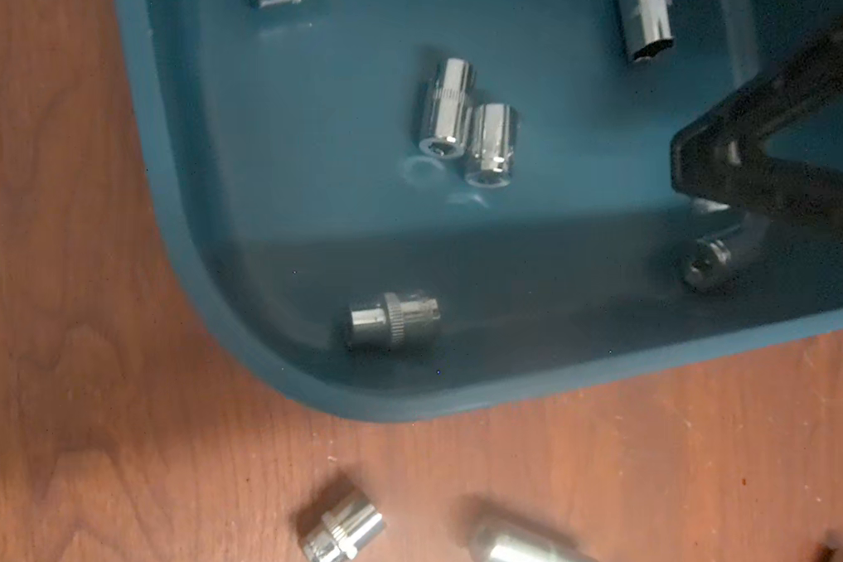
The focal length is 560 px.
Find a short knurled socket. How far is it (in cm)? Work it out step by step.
Location: (397, 321)
Endpoints: (347, 320), (438, 320)
Apparent size = 438 - 347 = 91 px
Actual size ≈ 2.9 cm
Depth = focal length × actual size / apparent size = 560 × 2.9 / 91 = 17.8 cm
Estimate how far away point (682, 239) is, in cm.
22.1
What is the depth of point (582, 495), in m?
0.21
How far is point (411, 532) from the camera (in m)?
0.19
